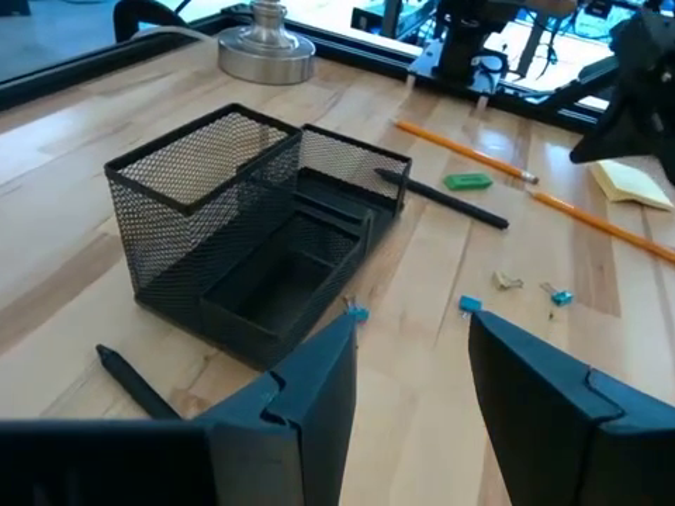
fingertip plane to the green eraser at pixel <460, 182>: 0.363 metres
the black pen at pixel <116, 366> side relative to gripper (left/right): Left
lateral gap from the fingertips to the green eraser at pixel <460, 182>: Right: 0.076 metres
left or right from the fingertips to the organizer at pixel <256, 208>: Left
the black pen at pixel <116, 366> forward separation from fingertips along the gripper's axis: 0.112 metres
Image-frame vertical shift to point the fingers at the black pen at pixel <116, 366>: Down
